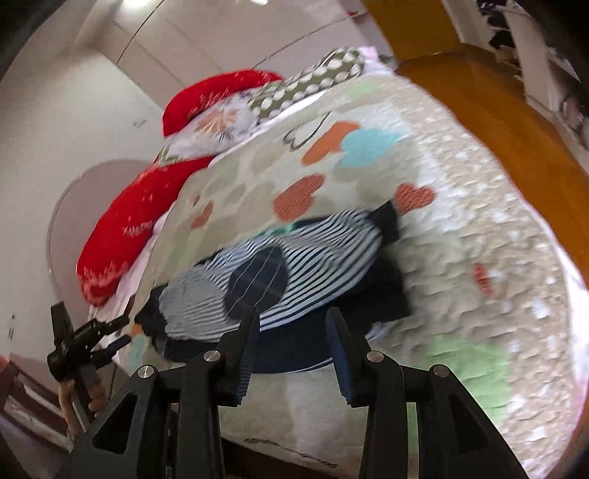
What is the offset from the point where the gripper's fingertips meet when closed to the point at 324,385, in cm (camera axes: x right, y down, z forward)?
(2.5, 6.7, 2.5)

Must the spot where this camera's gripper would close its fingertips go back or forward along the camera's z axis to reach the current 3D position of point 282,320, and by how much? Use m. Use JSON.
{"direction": "forward", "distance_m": 0.062}

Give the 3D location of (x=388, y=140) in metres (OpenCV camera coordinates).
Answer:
(0.130, -0.151, 0.255)

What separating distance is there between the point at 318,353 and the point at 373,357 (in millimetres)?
97

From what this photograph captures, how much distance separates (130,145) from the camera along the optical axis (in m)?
1.540

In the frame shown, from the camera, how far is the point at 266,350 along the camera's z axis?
7.57 inches

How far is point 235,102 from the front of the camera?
0.756 meters

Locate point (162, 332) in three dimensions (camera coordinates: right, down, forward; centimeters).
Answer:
(-20.7, 12.7, 30.8)

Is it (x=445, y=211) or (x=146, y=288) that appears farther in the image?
(x=146, y=288)

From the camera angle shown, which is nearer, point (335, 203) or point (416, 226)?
point (416, 226)

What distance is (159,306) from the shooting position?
1.106ft

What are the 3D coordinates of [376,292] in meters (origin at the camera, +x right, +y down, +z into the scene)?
(0.060, 0.027, 0.148)

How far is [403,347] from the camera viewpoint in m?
0.139

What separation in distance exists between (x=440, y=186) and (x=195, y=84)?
973mm

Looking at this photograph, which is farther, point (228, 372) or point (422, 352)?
point (422, 352)

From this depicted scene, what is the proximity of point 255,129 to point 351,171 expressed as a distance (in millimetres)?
568

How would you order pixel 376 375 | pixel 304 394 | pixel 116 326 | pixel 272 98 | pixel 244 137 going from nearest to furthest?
pixel 376 375 → pixel 304 394 → pixel 116 326 → pixel 272 98 → pixel 244 137

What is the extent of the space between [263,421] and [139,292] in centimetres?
56.4

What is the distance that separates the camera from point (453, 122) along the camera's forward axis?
0.223 meters

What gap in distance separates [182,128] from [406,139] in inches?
34.70

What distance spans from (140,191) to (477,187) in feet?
3.325

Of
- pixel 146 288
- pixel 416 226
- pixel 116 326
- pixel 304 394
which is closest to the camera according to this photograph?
pixel 304 394

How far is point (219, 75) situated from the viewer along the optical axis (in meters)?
0.708

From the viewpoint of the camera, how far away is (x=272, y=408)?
167 millimetres

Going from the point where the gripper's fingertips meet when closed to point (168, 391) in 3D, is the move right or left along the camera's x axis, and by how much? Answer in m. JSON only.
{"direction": "left", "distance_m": 0.044}

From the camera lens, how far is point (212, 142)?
71.0 centimetres

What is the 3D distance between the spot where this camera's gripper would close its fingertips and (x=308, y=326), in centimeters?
5.2
